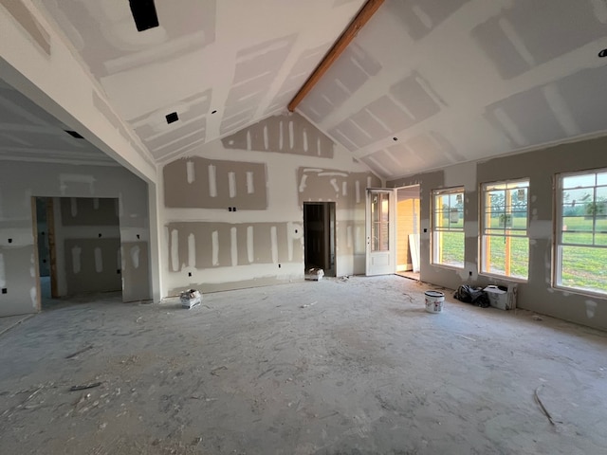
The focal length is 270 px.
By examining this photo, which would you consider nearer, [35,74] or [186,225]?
[35,74]

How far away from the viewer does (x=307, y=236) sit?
9.72m

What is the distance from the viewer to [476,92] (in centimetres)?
376

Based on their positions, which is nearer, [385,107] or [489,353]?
[489,353]

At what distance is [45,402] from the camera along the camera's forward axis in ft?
7.51

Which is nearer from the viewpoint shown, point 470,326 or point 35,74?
point 35,74

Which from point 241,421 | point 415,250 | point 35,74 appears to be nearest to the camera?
point 35,74

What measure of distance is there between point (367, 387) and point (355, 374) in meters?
0.21

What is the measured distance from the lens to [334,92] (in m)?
5.19

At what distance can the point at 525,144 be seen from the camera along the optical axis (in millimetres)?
4234

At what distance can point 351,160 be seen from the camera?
6.99m

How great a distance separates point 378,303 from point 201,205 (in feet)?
12.9

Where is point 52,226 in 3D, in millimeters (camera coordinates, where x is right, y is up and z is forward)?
(-4996, 28, 5414)

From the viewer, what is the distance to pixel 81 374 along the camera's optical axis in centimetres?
269

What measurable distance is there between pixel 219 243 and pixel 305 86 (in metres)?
3.55

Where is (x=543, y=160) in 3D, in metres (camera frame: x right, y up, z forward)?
(3.63, 1.01, 4.11)

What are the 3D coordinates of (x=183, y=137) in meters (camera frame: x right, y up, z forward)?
(-1.98, 1.48, 4.48)

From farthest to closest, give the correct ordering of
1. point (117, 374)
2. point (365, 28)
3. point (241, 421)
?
point (365, 28)
point (117, 374)
point (241, 421)

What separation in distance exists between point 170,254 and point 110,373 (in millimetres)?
2898

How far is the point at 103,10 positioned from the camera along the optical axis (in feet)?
5.19

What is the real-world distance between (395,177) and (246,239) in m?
4.11

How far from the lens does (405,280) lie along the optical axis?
6.63 metres

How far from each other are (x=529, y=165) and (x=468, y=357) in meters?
3.28
